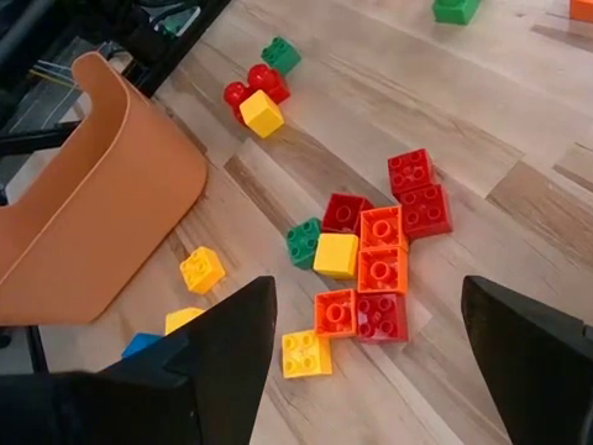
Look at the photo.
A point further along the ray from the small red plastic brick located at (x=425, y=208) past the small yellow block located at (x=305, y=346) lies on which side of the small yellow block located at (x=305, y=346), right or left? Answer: left
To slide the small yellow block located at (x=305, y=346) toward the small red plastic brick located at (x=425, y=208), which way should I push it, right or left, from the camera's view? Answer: right
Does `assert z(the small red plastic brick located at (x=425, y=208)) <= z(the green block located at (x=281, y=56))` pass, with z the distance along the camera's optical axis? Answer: yes
